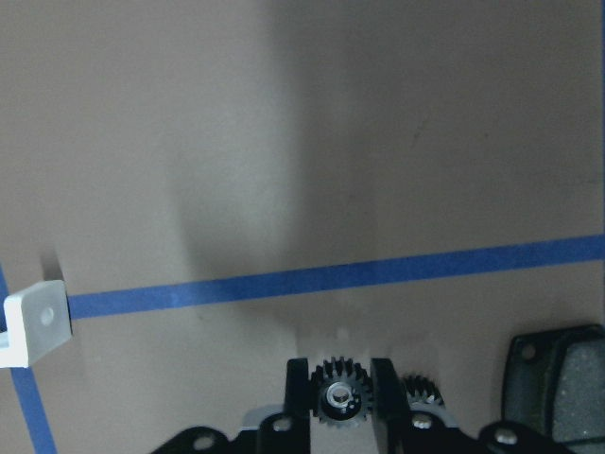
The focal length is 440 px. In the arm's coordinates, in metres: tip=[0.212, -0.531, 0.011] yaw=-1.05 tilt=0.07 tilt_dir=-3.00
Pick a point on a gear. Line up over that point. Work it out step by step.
Gear: pixel (340, 398)
Going straight down, the gripper lands at: (339, 386)
Gap right in the image: about 0.000 m
Gap up in the image: about 0.002 m
Image right, in the arm's axes = (cos(yaw), sin(yaw)) = (cos(-1.05), sin(-1.05)) = (0.498, -0.867)
Image up, in the arm's axes = (-sin(yaw), cos(yaw)) = (0.867, 0.498)
Move = gap right * image right + gap up * image up = 0.000 * (0.498, -0.867) + 0.002 * (0.867, 0.498) = (0.002, 0.001) m
Target = tip + move = (0.212, -0.531) + (0.002, 0.001) = (0.214, -0.530) m
Length of the move = sqrt(0.002^2 + 0.001^2) = 0.002 m
Already lined up (within 0.02 m)? 0.002 < 0.02, so yes
